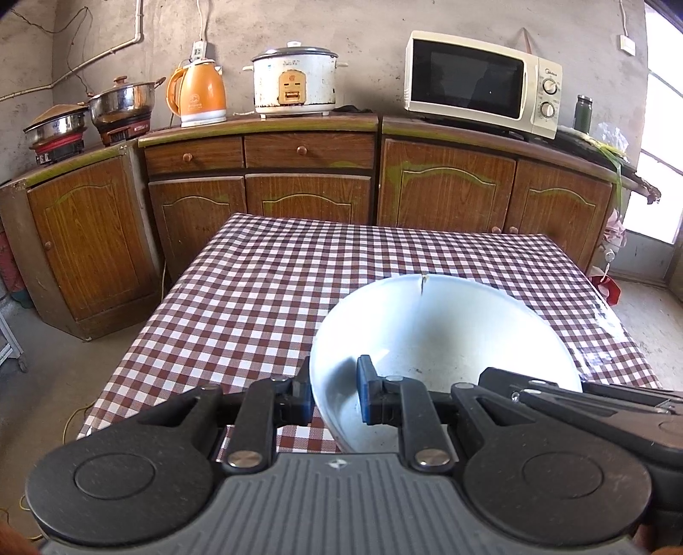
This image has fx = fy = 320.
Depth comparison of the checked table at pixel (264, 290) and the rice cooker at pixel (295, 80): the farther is the rice cooker.
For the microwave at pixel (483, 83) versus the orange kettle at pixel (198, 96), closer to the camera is the microwave.
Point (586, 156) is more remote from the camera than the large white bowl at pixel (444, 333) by 50.5 cm.
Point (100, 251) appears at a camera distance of 85.8 cm.
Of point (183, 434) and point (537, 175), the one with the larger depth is point (537, 175).
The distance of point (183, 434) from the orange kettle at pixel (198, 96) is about 107.7 cm.
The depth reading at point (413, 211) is 83.4 cm.
